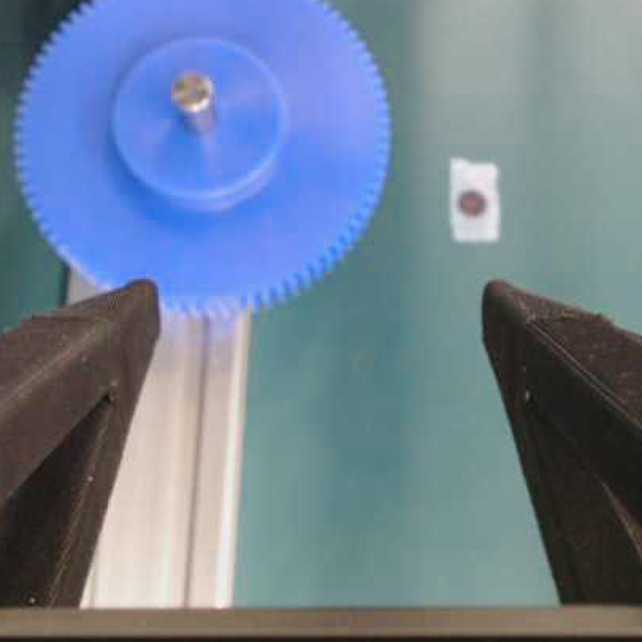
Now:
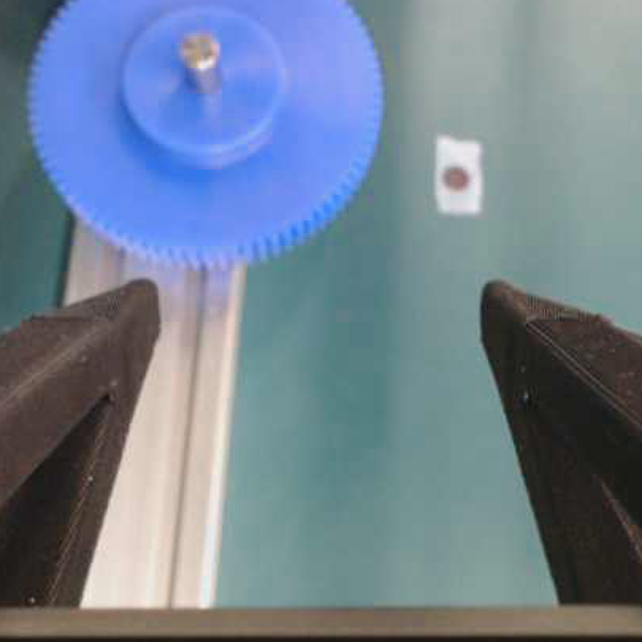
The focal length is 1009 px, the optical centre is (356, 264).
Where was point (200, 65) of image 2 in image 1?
[194, 107]
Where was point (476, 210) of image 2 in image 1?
[494, 236]
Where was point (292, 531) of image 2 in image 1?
[308, 589]
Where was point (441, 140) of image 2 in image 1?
[455, 164]
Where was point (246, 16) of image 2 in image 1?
[242, 47]
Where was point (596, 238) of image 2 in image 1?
[622, 264]
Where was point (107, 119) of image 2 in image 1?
[98, 163]
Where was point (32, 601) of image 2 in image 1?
on the gripper
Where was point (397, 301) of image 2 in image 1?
[412, 339]
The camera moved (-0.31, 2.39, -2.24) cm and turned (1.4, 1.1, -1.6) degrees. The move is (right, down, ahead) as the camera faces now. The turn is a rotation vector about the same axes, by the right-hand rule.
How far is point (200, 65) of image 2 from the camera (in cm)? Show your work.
Same point in image 1: (194, 107)
Lens distortion: small
With the camera's turn undone = (194, 107) rotated by (-1.4, -1.1, 1.6) degrees = (179, 127)
Disparity in y = 127 − 65 = 62 px
Pixels from centre = 127 − 264 = -137 px
Depth = (focal length × move down − pixels from centre × move ahead) / disparity = (1009 × 2.39 − (-137) × (-2.24)) / 62 = (2411.51 − 306.88) / 62 = 2104.63 / 62 = 33.9 cm
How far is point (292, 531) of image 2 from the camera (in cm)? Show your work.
Same point in image 1: (308, 589)
Lens distortion: small
With the camera's turn undone = (308, 589) rotated by (-1.4, -1.1, 1.6) degrees = (279, 615)
Disparity in y = 615 − 531 = 84 px
Pixels from centre = 615 − 264 = 351 px
Depth = (focal length × move down − pixels from centre × move ahead) / disparity = (1009 × 2.39 − 351 × (-2.24)) / 84 = (2411.51 − (-786.24)) / 84 = 3197.75 / 84 = 38.1 cm
